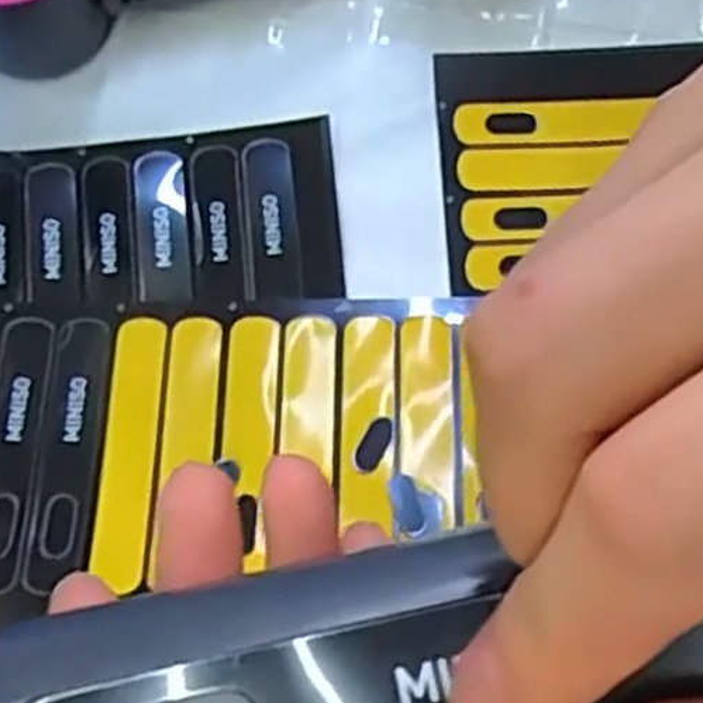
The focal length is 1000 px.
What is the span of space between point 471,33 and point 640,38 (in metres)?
0.065

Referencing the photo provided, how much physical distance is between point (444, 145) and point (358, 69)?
2.02 inches

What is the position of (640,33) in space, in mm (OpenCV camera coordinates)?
(112, -123, 376)

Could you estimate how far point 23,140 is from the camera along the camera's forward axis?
0.397m

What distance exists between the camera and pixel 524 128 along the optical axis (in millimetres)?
367

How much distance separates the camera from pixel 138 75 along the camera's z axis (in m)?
0.393

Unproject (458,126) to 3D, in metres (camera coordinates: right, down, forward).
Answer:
(0.040, -0.084, 0.367)

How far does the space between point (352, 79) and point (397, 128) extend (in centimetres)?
3.2

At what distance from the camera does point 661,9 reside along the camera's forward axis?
0.379 m

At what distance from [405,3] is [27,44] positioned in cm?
14.7

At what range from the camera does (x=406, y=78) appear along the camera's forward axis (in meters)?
0.373

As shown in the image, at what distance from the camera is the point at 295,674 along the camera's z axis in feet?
0.483

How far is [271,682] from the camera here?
14.8 centimetres

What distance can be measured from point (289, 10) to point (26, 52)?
0.336ft

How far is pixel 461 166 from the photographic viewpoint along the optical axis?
364 millimetres

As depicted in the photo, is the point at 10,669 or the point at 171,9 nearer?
the point at 10,669

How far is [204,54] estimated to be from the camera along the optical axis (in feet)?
1.279

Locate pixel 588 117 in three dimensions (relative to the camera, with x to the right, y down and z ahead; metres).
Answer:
(0.087, -0.086, 0.360)

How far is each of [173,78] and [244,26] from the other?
0.035 m
